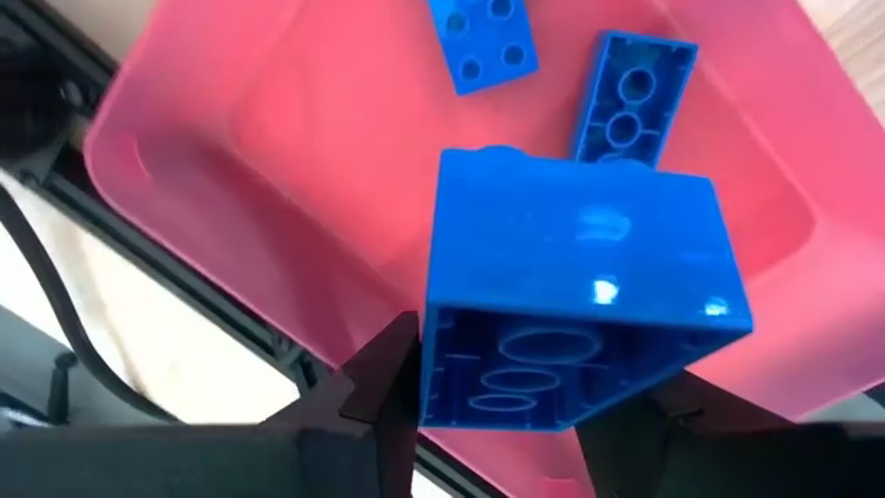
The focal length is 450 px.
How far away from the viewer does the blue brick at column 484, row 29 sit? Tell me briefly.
About 6.6 inches.
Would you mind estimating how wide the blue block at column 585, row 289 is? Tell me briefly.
1.4 inches
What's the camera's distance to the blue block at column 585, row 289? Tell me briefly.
Estimated at 1.9 inches.
